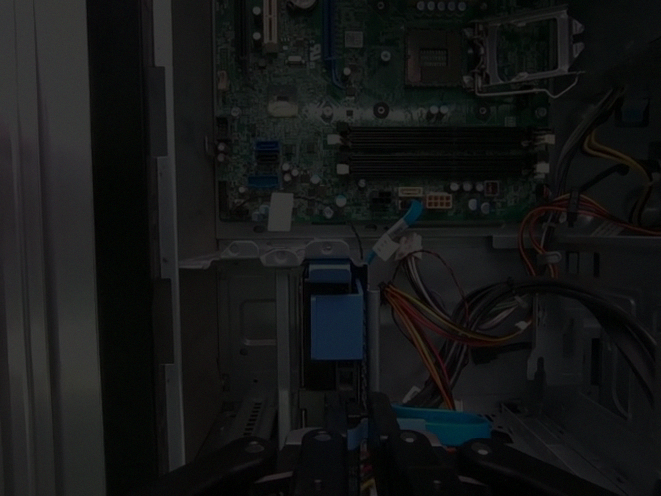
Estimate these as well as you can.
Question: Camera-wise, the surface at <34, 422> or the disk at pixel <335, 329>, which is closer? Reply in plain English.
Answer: Should be the disk at pixel <335, 329>.

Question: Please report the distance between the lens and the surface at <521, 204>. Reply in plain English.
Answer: Its depth is about 30.9 cm.

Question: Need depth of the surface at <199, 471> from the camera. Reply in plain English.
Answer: 9.2 cm from the camera.

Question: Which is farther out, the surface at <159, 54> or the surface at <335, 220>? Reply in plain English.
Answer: The surface at <335, 220> is farther.

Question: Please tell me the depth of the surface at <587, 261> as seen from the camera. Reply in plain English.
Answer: Maybe 30.2 cm.

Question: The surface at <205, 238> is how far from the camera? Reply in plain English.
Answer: 27.8 cm or so.

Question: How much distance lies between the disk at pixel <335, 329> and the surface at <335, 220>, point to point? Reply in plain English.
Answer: Somewhere around 15.0 cm.

